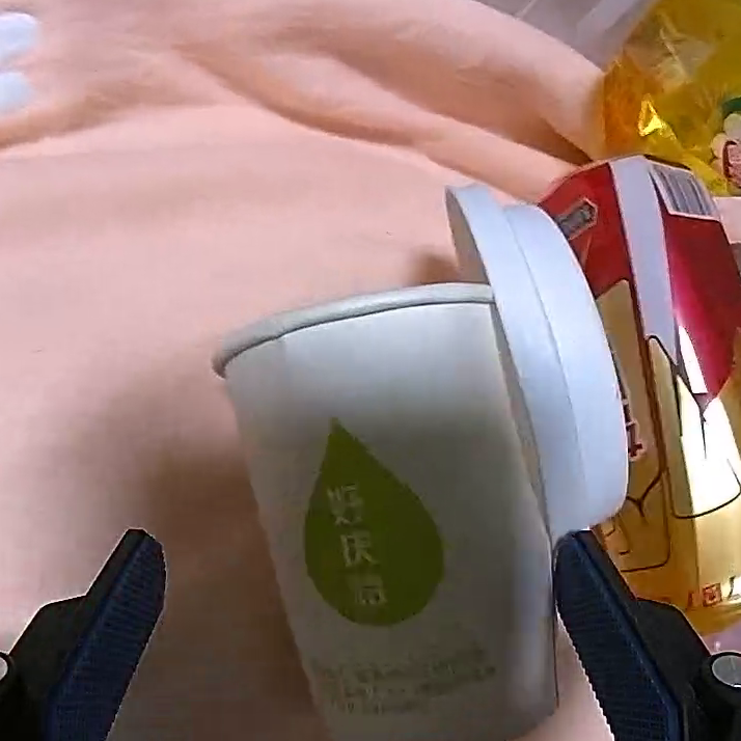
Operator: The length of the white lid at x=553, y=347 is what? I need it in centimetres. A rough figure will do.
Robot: 6 centimetres
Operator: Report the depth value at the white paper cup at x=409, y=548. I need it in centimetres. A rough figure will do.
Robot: 10 centimetres
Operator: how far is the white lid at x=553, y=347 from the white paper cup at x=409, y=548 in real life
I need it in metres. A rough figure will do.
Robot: 0.04 metres
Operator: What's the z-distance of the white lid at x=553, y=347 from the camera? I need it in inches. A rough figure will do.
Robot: 4 inches
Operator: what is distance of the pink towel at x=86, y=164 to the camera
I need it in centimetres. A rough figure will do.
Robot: 15 centimetres
